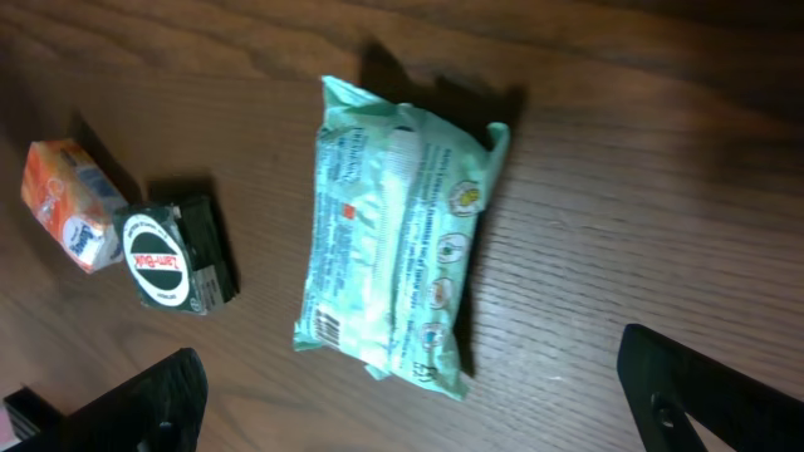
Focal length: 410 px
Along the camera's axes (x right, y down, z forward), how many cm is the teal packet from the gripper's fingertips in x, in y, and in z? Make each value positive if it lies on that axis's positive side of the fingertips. (0.3, -5.1, 3.8)
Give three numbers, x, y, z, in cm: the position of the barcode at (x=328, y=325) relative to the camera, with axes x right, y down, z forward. (-2.9, 4.2, 16.7)
